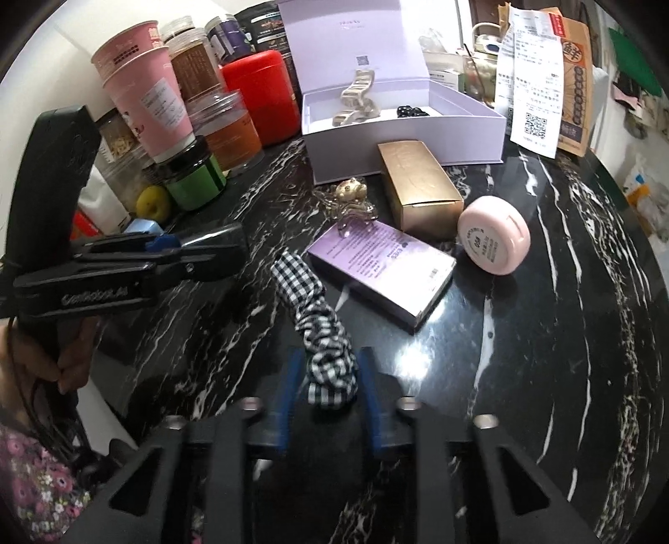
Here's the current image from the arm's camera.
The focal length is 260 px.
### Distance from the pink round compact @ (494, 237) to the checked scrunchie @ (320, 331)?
about 11.1 centimeters

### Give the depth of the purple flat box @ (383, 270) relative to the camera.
about 15.4 centimeters

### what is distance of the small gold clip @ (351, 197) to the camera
about 17.0 centimeters

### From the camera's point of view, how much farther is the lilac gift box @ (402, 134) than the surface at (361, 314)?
about 5.1 centimeters

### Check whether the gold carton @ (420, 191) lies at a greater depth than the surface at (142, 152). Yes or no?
no

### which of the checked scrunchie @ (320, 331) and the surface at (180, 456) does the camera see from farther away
the checked scrunchie @ (320, 331)

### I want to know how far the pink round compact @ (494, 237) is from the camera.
about 12.5 centimeters

